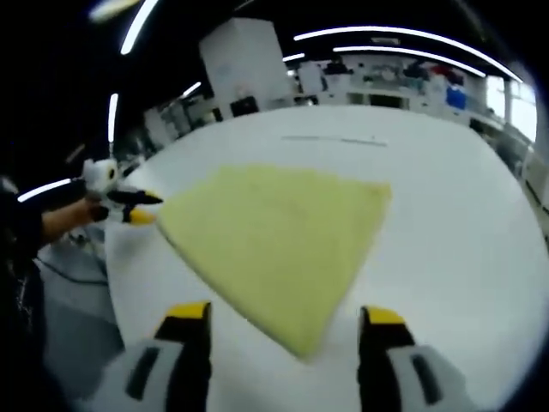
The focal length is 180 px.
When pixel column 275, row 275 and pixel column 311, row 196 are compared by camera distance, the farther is pixel column 311, row 196.
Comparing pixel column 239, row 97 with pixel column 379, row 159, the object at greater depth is pixel column 239, row 97.
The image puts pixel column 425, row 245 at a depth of 14.1 centimeters.
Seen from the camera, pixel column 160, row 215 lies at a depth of 34.0 centimeters.
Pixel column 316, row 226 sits 20.0 centimeters from the camera.
